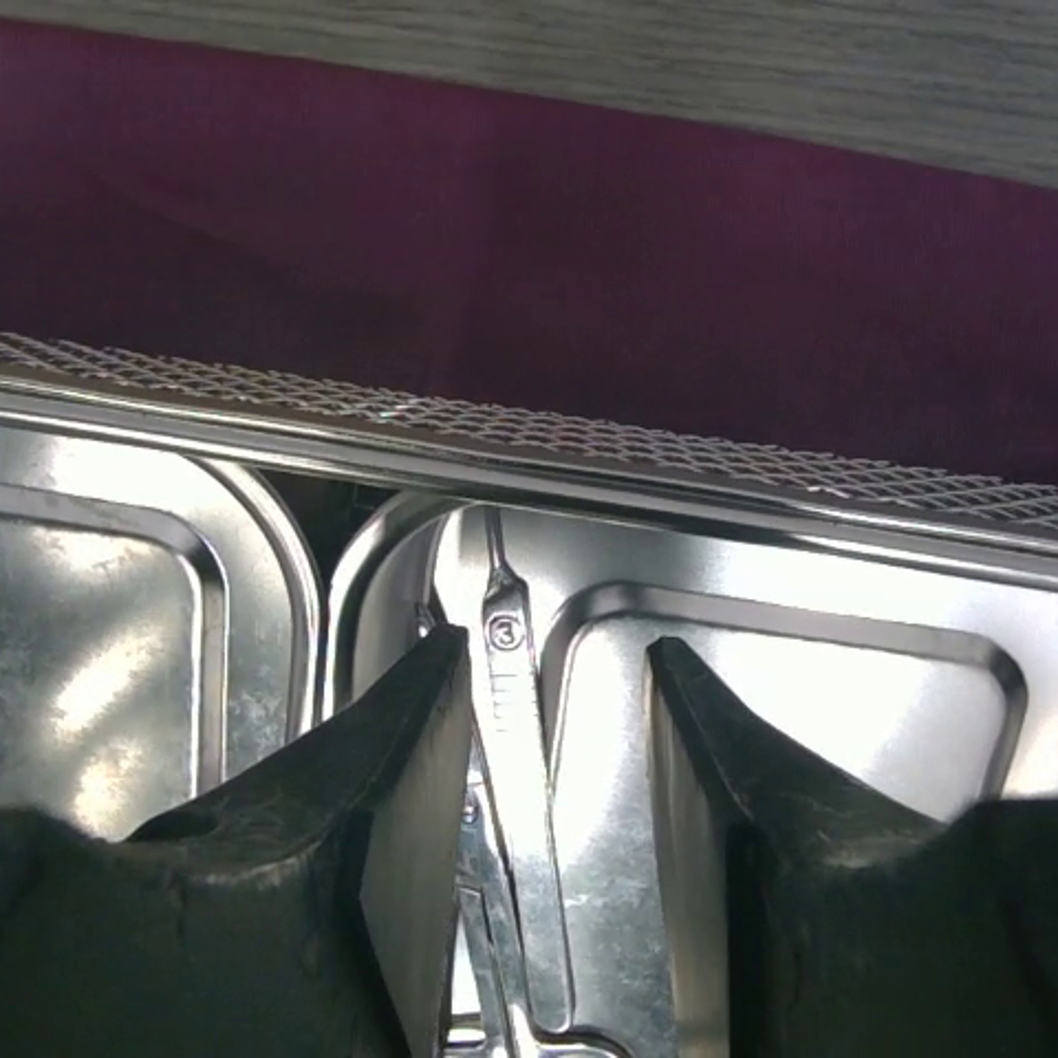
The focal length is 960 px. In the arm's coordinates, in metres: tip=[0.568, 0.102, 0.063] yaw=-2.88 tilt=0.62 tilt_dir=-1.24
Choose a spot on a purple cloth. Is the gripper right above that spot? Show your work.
Purple cloth: pixel (289, 214)
Going straight down, the gripper lands at: (564, 585)
Error right in the picture ≈ -0.050 m
Error up in the picture ≈ 0.068 m
Picture right, in the arm's axes = (cos(yaw), sin(yaw)) = (cos(-2.88), sin(-2.88)) = (-0.966, -0.259)
Picture up, in the arm's axes = (-sin(yaw), cos(yaw)) = (0.259, -0.966)
Move = error right * picture right + error up * picture up = -0.050 * (-0.966, -0.259) + 0.068 * (0.259, -0.966) = (0.066, -0.053) m
Goal = tip + move = (0.568, 0.102) + (0.066, -0.053) = (0.634, 0.049) m
Length of the move = sqrt(0.066^2 + (-0.053)^2) = 0.085 m
Lined up (within 0.02 m)? 0.085 >= 0.02, so no
